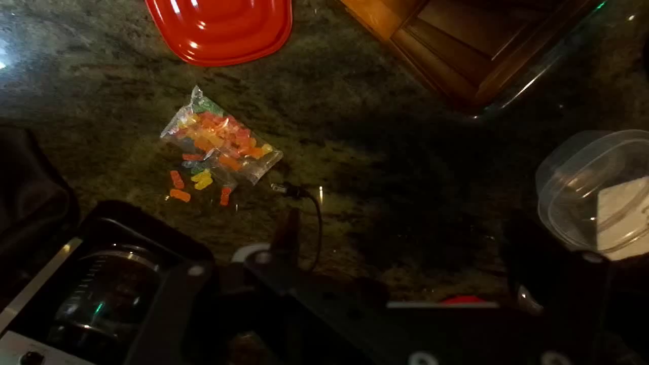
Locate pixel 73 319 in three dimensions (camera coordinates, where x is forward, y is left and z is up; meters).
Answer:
(0.462, 0.315, -0.169)

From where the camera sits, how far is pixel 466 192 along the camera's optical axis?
1.805ft

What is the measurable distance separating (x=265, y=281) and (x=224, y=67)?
0.404m

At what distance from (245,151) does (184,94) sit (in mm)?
105

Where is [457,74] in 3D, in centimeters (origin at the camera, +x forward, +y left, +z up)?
(43.6, -15.2, 12.9)

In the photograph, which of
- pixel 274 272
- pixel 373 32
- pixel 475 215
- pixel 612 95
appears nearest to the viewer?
pixel 274 272

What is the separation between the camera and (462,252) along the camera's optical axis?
2.006 ft

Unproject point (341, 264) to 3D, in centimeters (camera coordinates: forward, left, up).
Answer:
(62.3, -2.4, -13.6)

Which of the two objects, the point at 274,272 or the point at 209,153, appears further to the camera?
the point at 209,153

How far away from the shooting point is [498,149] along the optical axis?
51.2 centimetres

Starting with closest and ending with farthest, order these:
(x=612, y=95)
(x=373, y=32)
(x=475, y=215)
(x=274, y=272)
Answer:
(x=274, y=272)
(x=373, y=32)
(x=612, y=95)
(x=475, y=215)

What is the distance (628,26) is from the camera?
425 mm

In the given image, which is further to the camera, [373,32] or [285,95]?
[285,95]

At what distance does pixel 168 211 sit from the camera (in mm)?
566

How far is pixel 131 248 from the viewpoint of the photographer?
52.7cm

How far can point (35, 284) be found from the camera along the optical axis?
444mm

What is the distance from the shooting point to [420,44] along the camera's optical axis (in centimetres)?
42.5

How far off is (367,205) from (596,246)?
1.066ft

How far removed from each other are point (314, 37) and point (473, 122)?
235mm

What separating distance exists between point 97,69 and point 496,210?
0.580 metres

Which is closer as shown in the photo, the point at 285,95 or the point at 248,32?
the point at 248,32

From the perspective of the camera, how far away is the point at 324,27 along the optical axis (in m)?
0.431

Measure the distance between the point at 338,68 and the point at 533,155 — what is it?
11.69 inches
